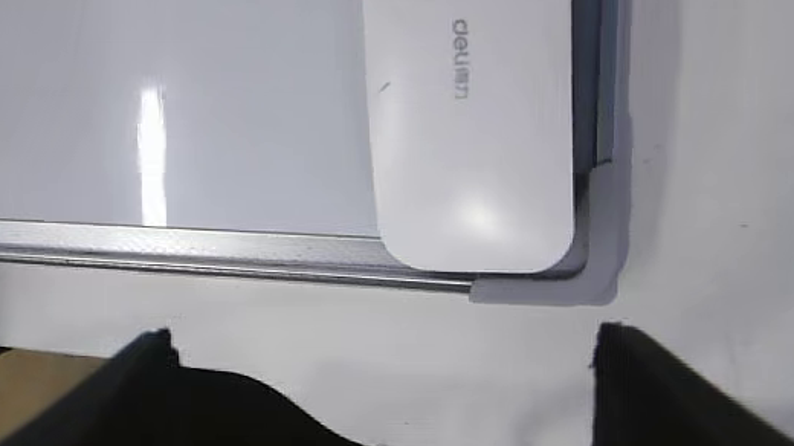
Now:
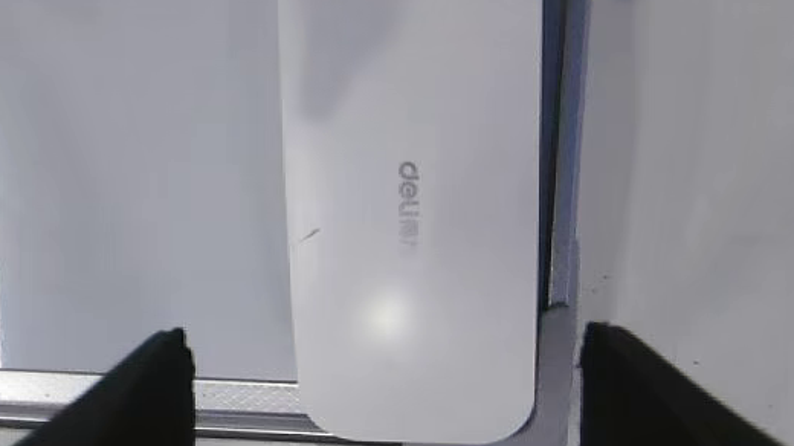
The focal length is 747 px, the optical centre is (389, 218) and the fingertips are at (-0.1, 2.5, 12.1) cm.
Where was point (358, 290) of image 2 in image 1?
[422, 134]
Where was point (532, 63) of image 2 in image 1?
out of view
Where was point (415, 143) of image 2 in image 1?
[465, 3]
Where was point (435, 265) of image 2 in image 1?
[486, 112]
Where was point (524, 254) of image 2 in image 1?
[559, 94]
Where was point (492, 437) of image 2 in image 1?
[539, 266]
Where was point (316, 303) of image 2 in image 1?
[389, 146]
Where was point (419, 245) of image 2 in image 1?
[470, 91]
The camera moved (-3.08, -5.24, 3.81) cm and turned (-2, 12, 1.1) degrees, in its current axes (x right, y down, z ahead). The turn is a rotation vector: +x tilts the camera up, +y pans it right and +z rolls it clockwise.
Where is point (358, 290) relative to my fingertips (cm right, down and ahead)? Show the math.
Same point in image 1: (422, 134)
Lens distortion: small
Without the rotation = (422, 134) rotated by (2, -12, -1.1) degrees = (262, 107)
Parallax in y = 107 − 290 = -183 px
Pixels from centre = 107 − 218 = -111 px
Depth = (focal length × move down − pixels from centre × move ahead) ÷ parallax = (747 × (-5.24) − (-111) × 3.81) ÷ (-183) = (-3914.28 − (-422.91)) ÷ (-183) = -3491.37 ÷ (-183) = 19.1 cm
Right of the camera = (x − centre x) × depth ÷ focal length = (358 − 389) × 19.1 ÷ 747 = -0.8 cm
Down from the camera = (y − centre y) × depth ÷ focal length = (290 − 218) × 19.1 ÷ 747 = 1.8 cm
From the fingertips = (right, down, depth) − fingertips = (-0.8, 1.8, 19.1) − (-0.1, 2.5, 12.1) = (-0.7, -0.7, 7.0) cm
Between the fingers? no
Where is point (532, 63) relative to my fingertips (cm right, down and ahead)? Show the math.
Same point in image 1: out of view, so can't triangulate
Estimated depth ≈ 17.6 cm
Right of the camera = (x − centre x) × depth ÷ focal length = (532 − 389) × 17.6 ÷ 747 = 3.4 cm
Down from the camera = (y − centre y) × depth ÷ focal length = (63 − 218) × 17.6 ÷ 747 = -3.7 cm
From the fingertips = (right, down, depth) − fingertips = (3.4, -3.7, 17.6) − (-0.1, 2.5, 12.1) = (3.5, -6.2, 5.5) cm
Between the fingers? no
